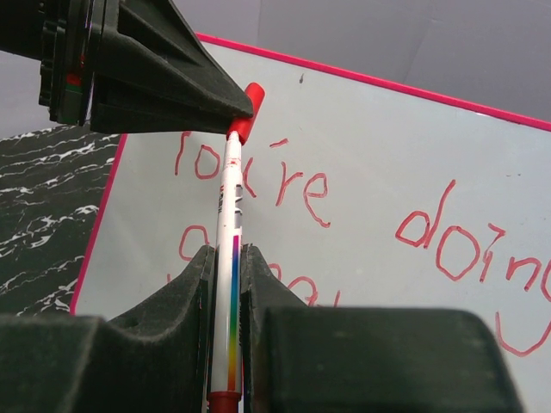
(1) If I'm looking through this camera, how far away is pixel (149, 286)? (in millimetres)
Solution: I'd say 326 mm.
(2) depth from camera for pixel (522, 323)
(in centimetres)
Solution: It's 26.9 cm away.
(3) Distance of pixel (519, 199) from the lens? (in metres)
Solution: Roughly 0.270 m.
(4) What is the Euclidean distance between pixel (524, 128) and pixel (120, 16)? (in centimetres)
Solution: Approximately 26.7 cm.
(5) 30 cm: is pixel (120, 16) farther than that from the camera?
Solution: no
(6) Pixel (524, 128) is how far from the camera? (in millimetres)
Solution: It's roughly 270 mm from the lens.
